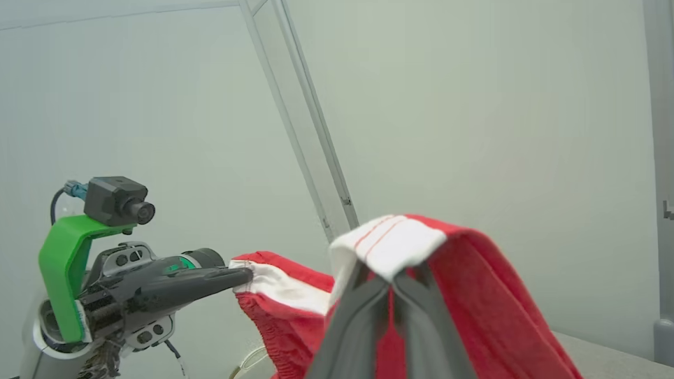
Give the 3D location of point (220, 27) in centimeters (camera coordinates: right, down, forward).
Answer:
(-28.5, -40.2, 91.2)

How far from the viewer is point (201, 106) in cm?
90.0

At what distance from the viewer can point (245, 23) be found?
3.103ft

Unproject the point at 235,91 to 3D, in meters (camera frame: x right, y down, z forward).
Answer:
(-0.256, -0.253, 0.941)

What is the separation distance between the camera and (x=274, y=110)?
3.264 feet

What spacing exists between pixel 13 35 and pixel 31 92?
11.6 centimetres

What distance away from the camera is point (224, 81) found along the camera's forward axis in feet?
3.029

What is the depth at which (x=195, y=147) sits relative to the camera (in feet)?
2.954

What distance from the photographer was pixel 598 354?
1.378 ft

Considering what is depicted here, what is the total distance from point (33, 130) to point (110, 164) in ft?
0.509

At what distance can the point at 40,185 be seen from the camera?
78.1 cm

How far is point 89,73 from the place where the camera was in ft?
2.633

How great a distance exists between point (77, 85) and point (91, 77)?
0.034 m

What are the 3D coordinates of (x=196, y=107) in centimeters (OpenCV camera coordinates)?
(-33.7, -19.9, 89.6)

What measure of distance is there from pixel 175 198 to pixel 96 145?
0.624 feet

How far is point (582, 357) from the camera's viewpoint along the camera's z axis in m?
0.427
